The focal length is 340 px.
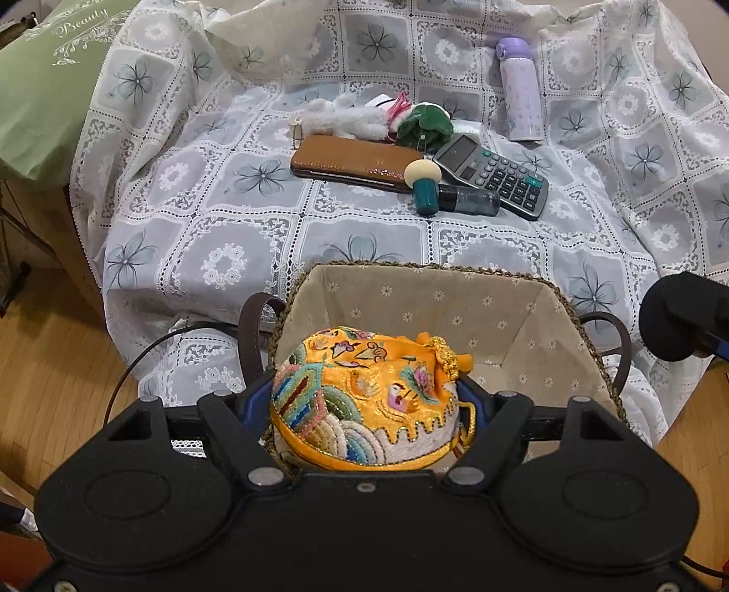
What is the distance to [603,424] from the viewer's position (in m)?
0.073

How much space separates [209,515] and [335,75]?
2.109ft

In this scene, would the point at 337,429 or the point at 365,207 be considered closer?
the point at 337,429

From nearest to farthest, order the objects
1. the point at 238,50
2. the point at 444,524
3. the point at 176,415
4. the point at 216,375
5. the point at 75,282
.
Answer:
the point at 444,524
the point at 176,415
the point at 216,375
the point at 238,50
the point at 75,282

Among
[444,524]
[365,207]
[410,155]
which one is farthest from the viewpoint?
[410,155]

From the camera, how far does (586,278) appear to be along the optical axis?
303 millimetres

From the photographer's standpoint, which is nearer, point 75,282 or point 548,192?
point 548,192

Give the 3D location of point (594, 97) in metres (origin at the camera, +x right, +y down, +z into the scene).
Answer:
(0.417, -0.368, 0.437)

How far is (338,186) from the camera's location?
36.6 cm

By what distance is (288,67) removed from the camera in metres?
0.506

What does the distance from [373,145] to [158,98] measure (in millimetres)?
323

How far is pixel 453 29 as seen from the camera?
0.430m

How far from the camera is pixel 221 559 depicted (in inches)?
1.46

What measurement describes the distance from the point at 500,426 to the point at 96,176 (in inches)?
17.79

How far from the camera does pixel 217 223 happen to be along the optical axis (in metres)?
0.314

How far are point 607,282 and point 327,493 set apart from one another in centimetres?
37.1

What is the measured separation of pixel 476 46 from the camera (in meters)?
0.452

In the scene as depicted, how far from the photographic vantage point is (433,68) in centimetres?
46.3

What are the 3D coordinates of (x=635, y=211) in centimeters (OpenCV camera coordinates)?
(40.6, -13.1, 38.5)

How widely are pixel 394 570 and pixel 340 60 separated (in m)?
0.645

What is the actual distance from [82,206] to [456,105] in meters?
0.596

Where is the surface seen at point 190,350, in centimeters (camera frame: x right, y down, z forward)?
(-17.3, 5.2, 29.7)

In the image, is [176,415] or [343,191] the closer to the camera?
[176,415]
